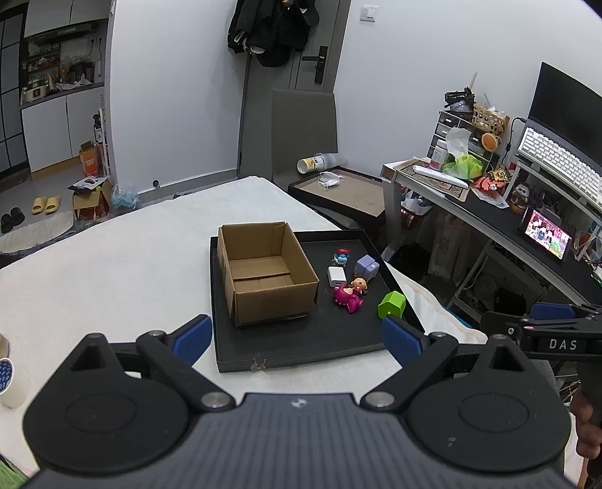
As far as I can tell, the spot at [291, 113] is 106.6 cm from the camera.
Of the spot at [487, 295] and the spot at [168, 198], the more remote from the camera is the spot at [168, 198].
The spot at [453, 133] lies at roughly 67.6 cm from the camera.
The spot at [104, 170] has a depth from the camera of 163.0 cm.
